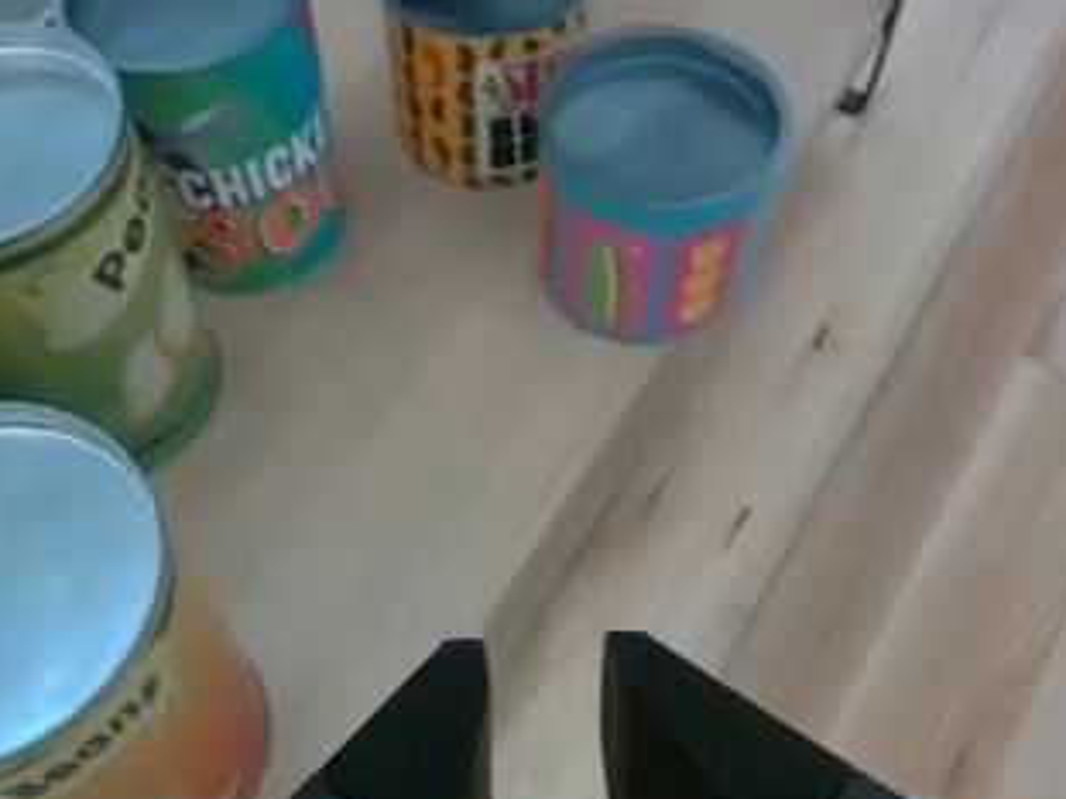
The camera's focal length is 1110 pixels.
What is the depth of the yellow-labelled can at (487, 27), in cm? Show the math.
True size ≈ 5.5 cm
Opposite edges: (390, 40), (583, 16)
Size in the image = √((583 - 390)² + (40 - 16)²) = 194 px
Distance from the camera = focal length × true size / size in the image = 1110 × 5.5 / 194 = 31.5 cm
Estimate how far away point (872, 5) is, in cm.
38.3
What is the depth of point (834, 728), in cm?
30.9
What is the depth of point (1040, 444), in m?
0.349
